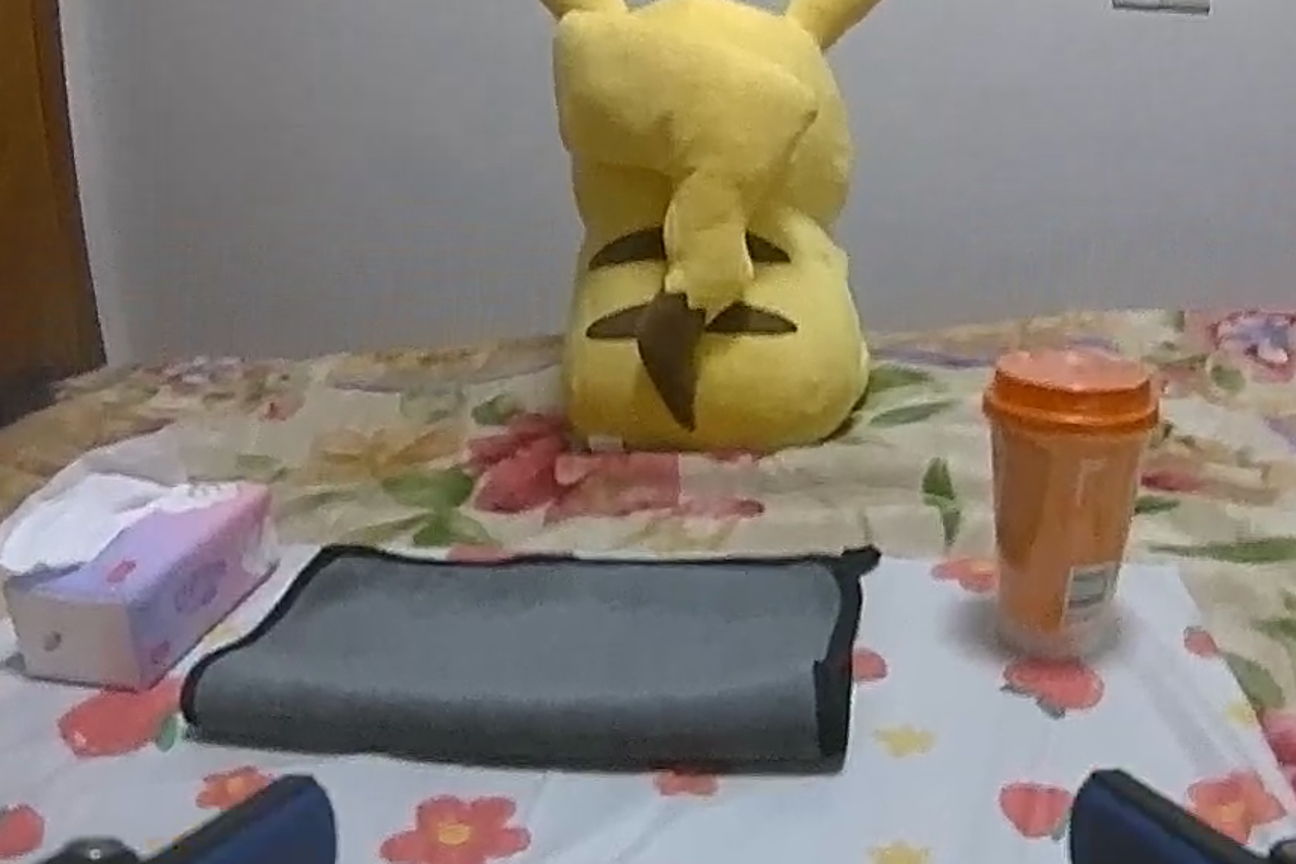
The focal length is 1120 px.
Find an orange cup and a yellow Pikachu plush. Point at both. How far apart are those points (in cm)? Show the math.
Orange cup: at (1067, 412), depth ≈ 45.8 cm
Yellow Pikachu plush: at (715, 330), depth ≈ 79.2 cm
Gap in the image plane ≈ 17.3 cm
Depth gap = 79.2 − 45.8 = 33.4 cm
Total distance = √(gap in the image plane² + depth gap²) = √(17.3² + 33.4²) = 37.6 cm
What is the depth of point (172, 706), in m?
0.493
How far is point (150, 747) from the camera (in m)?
0.459
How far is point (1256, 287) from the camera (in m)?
1.698
